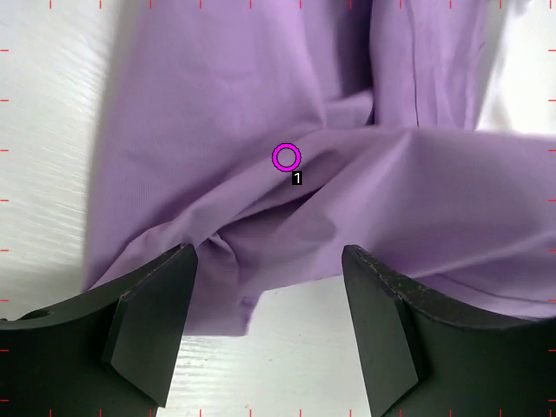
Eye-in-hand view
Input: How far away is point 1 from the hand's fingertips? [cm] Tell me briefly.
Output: 4cm away.
